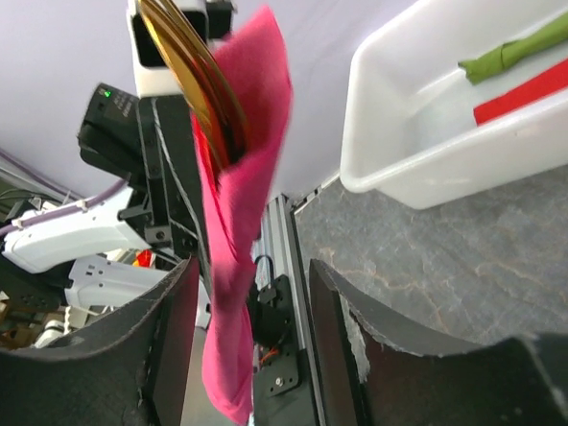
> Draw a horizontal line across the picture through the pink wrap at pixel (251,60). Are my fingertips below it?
yes
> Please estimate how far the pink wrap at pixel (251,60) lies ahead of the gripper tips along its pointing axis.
2.9 centimeters
